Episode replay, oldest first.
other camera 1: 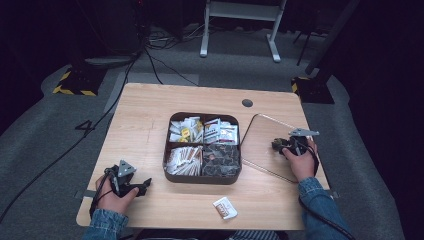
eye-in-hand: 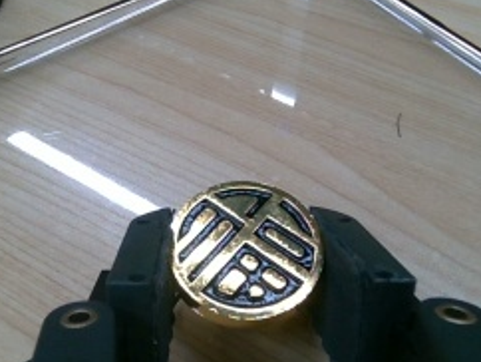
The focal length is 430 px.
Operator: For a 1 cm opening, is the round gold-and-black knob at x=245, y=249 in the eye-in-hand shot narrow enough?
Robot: No.
